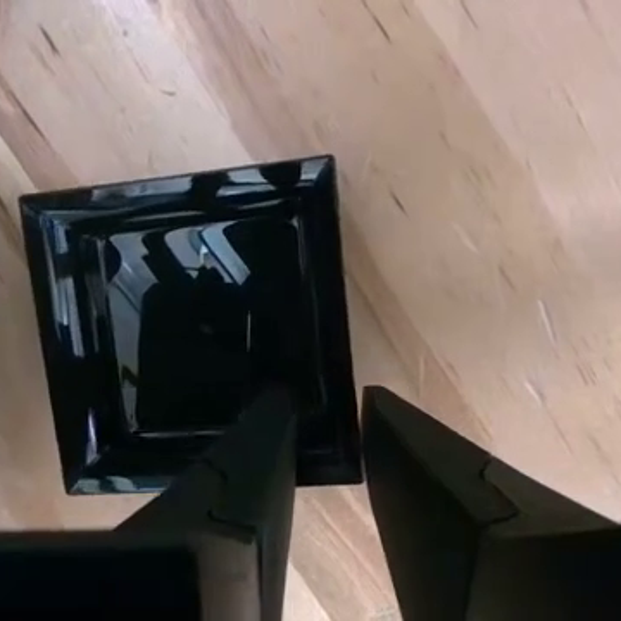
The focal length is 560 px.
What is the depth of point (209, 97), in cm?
11.6
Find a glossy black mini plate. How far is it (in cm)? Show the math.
Pixel: (188, 266)
Opposite edges: (42, 346), (345, 319)
Apparent span = √((345 - 42)² + (346 - 319)²) = 304 px
Physical span ≈ 6.2 cm
Depth = focal length × physical span / apparent span = 560 × 6.2 / 304 = 11.4 cm
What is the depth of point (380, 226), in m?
0.116
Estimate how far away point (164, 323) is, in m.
0.114
